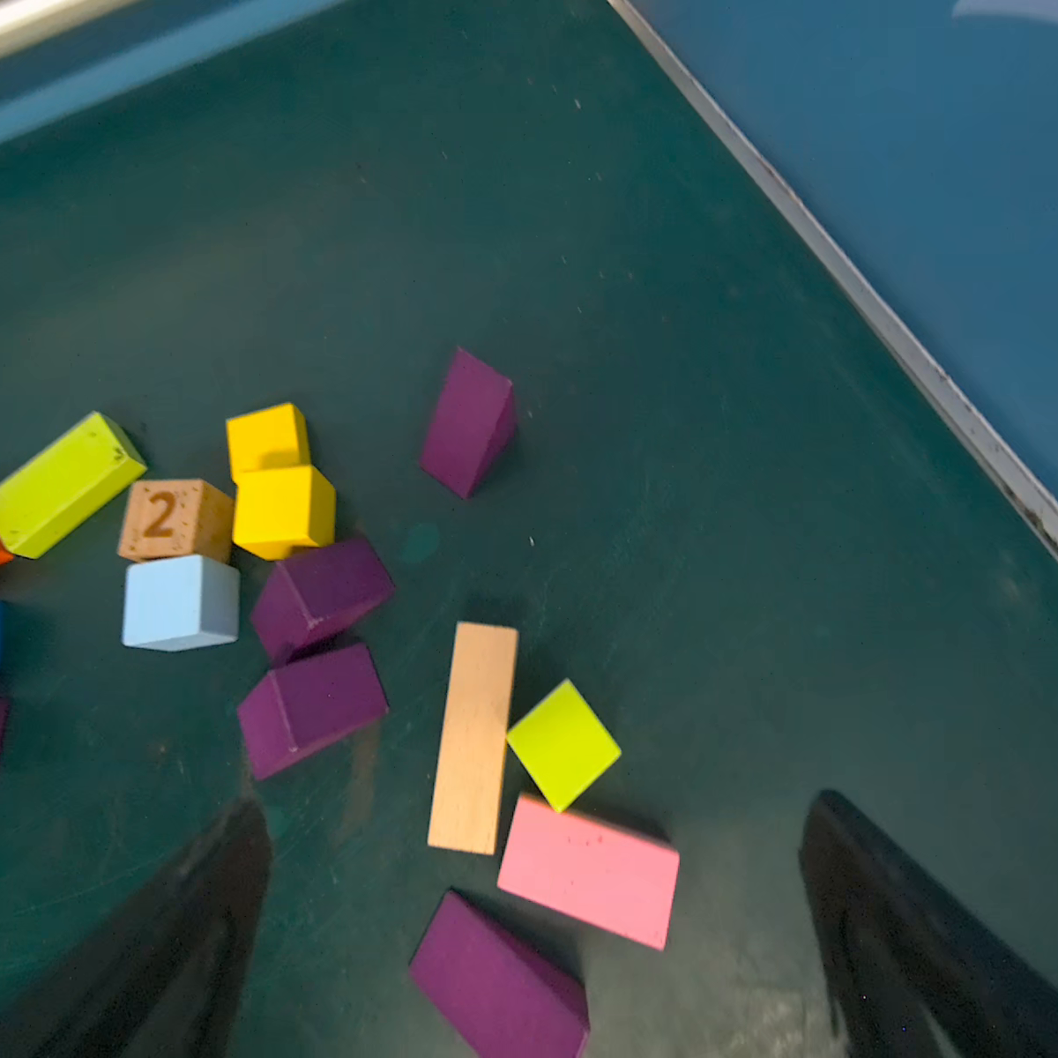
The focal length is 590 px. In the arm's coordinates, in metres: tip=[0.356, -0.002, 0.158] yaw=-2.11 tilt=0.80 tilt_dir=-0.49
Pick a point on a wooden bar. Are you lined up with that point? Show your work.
Wooden bar: pixel (471, 738)
Spot straight below the gripper: (538, 780)
Gap right in the image ≈ -0.026 m
Gap up in the image ≈ 0.012 m
Image right, in the arm's axes = (cos(yaw), sin(yaw)) = (cos(-2.11), sin(-2.11)) = (-0.513, -0.858)
Image up, in the arm's axes = (-sin(yaw), cos(yaw)) = (0.858, -0.513)
Move = gap right * image right + gap up * image up = -0.026 * (-0.513, -0.858) + 0.012 * (0.858, -0.513) = (0.024, 0.016) m
Goal = tip + move = (0.356, -0.002) + (0.024, 0.016) = (0.380, 0.014) m
Length of the move = sqrt(0.024^2 + 0.016^2) = 0.029 m
Lined up (within 0.02 m)? 0.029 >= 0.02, so no
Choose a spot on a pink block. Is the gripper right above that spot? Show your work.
Pink block: pixel (587, 871)
Spot straight below the gripper: (538, 780)
Gap right in the image ≈ 0.017 m
Gap up in the image ≈ -0.029 m
Image right, in the arm's axes = (cos(yaw), sin(yaw)) = (cos(-2.11), sin(-2.11)) = (-0.513, -0.858)
Image up, in the arm's axes = (-sin(yaw), cos(yaw)) = (0.858, -0.513)
Move = gap right * image right + gap up * image up = 0.017 * (-0.513, -0.858) + (-0.029) * (0.858, -0.513) = (-0.034, 0.000) m
Goal = tip + move = (0.356, -0.002) + (-0.034, 0.000) = (0.322, -0.002) m
Length of the move = sqrt((-0.034)^2 + 0.000^2) = 0.034 m
Lined up (within 0.02 m)? 0.034 >= 0.02, so no
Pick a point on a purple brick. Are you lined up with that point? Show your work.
Purple brick: pixel (500, 979)
Spot straight below the gripper: (538, 780)
Gap right in the image ≈ -0.013 m
Gap up in the image ≈ -0.059 m
Image right, in the arm's axes = (cos(yaw), sin(yaw)) = (cos(-2.11), sin(-2.11)) = (-0.513, -0.858)
Image up, in the arm's axes = (-sin(yaw), cos(yaw)) = (0.858, -0.513)
Move = gap right * image right + gap up * image up = -0.013 * (-0.513, -0.858) + (-0.059) * (0.858, -0.513) = (-0.044, 0.041) m
Goal = tip + move = (0.356, -0.002) + (-0.044, 0.041) = (0.312, 0.039) m
Length of the move = sqrt((-0.044)^2 + 0.041^2) = 0.060 m
Lined up (within 0.02 m)? 0.060 >= 0.02, so no
